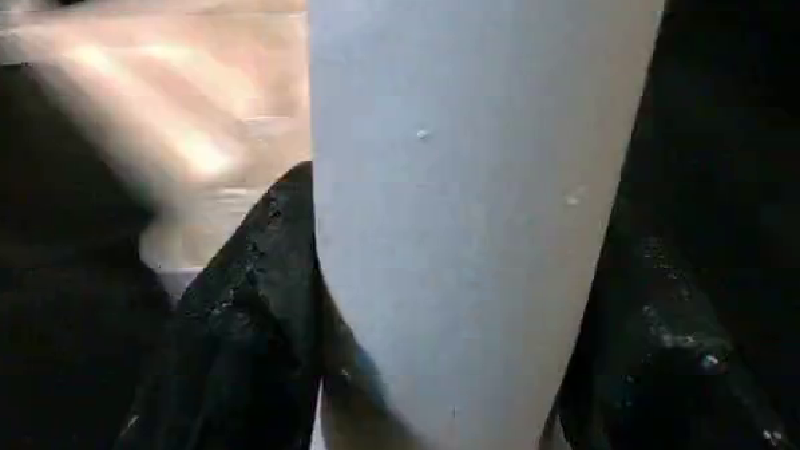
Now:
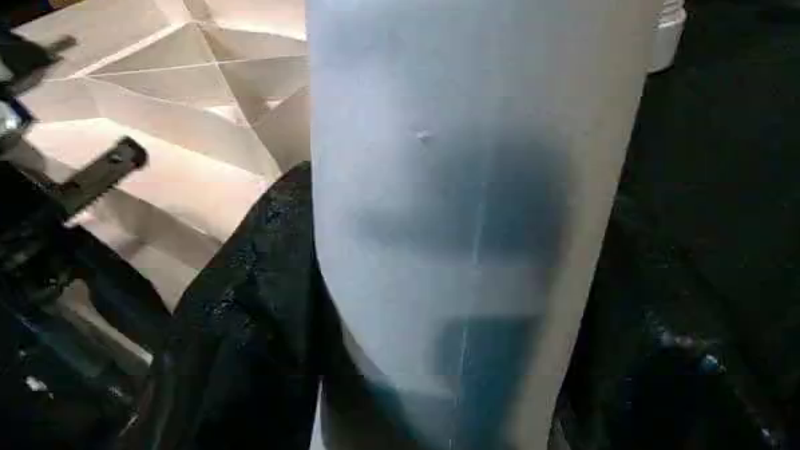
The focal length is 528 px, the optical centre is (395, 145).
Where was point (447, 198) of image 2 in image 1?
moved
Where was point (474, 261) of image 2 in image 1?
moved
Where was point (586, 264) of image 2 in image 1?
on the gripper
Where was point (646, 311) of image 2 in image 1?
on the gripper
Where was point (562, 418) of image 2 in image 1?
on the gripper
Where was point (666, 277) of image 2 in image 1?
on the gripper
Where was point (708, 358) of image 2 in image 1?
on the gripper
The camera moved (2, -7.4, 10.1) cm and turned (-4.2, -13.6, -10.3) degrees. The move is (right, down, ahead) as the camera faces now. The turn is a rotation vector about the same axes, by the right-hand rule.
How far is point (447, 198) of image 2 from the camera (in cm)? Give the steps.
Match in image 1: it moved, so can't triangulate
Depth ≈ 6.0 cm
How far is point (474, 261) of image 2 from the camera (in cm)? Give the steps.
Match in image 1: it moved, so can't triangulate
Depth ≈ 6.2 cm
